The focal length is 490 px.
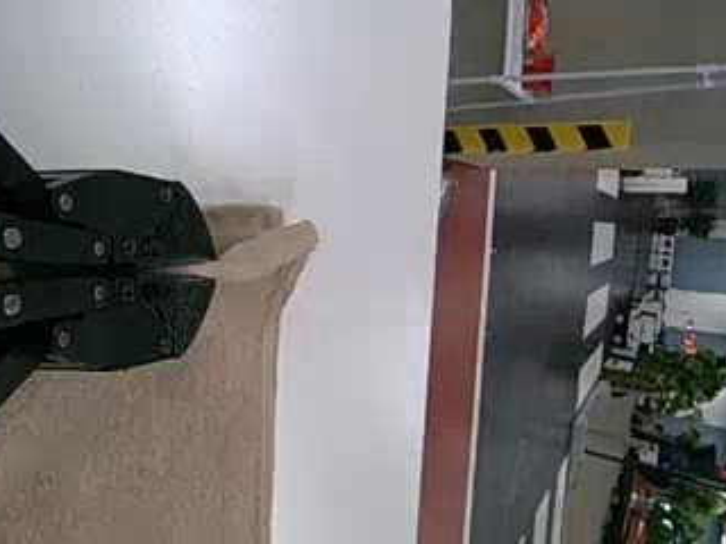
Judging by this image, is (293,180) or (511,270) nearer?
(293,180)

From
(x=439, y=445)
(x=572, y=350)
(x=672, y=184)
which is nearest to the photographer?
(x=439, y=445)

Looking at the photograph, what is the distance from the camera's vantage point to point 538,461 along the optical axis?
469.7cm

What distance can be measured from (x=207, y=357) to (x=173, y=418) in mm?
32

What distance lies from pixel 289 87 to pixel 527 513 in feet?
16.852

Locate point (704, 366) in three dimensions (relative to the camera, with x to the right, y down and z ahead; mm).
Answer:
(5664, 1562, 7905)

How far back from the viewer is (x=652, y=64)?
158.2 cm

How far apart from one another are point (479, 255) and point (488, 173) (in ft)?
1.585

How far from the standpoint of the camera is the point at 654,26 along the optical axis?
1.573 metres

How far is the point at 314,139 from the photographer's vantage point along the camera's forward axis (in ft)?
1.000

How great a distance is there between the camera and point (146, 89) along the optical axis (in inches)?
8.49

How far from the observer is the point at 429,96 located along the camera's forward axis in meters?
0.415

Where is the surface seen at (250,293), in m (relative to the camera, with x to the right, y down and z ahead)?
(-0.058, 0.011, 0.259)

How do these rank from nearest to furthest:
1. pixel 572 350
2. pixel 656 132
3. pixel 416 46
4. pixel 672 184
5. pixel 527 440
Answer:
pixel 416 46 → pixel 656 132 → pixel 527 440 → pixel 572 350 → pixel 672 184

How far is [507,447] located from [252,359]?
3978 mm

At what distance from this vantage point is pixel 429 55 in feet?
1.341

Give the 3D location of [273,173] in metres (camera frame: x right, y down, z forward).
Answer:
(-0.051, -0.056, 0.280)

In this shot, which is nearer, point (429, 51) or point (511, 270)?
point (429, 51)

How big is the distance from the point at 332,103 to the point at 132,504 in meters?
0.246

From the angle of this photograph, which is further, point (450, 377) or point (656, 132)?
point (450, 377)

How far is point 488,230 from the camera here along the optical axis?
2966mm

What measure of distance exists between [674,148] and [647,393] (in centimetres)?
714.6

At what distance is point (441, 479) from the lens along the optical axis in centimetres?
279.8
